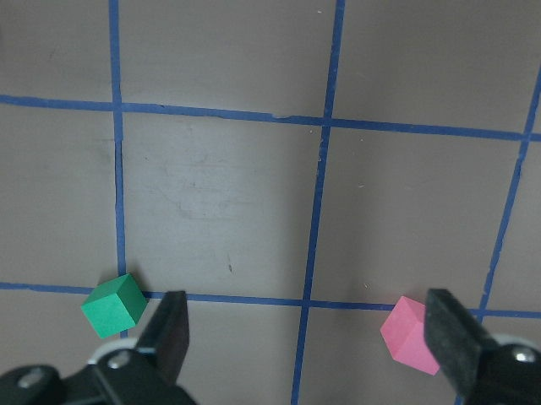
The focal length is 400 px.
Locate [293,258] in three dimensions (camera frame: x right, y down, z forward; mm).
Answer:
(21, 73, 500)

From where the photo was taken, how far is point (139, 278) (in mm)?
500

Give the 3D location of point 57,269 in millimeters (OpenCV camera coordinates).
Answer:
(-275, 86, 492)

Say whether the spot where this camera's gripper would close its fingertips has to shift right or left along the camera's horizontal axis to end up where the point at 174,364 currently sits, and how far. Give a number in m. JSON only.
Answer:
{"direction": "left", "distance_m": 0.044}

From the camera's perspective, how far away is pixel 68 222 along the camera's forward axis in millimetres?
476

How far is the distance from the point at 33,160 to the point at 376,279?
441mm

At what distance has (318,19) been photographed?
424mm

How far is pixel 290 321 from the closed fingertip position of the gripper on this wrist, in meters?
0.386

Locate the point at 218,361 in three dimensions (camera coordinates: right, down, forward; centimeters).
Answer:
(-8.0, 21.9, 53.9)

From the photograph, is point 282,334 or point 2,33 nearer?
point 2,33

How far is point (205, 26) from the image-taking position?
0.422 metres

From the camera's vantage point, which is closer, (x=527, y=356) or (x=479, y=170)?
(x=527, y=356)

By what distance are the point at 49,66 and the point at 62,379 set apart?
1.394 feet

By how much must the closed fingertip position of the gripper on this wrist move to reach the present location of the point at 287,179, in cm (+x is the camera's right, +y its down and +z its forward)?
(0.1, -6.5, 31.2)

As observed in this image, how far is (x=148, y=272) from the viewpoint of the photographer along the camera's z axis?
0.498 metres

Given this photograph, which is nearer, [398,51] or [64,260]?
[398,51]

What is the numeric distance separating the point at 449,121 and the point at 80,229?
1.498 ft

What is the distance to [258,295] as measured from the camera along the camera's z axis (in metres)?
0.513

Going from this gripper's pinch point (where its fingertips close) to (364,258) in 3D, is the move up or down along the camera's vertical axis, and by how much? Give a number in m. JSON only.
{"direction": "down", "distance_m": 0.035}

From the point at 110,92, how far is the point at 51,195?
14.3 cm

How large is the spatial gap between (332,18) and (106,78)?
0.255m

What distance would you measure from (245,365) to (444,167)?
368 millimetres

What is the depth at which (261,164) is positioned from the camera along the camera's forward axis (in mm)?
466

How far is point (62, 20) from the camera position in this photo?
16.36 inches

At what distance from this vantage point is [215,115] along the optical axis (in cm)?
44.7

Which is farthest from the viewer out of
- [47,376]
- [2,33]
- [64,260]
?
[64,260]

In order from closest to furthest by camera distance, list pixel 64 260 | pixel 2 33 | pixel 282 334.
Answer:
pixel 2 33 → pixel 64 260 → pixel 282 334
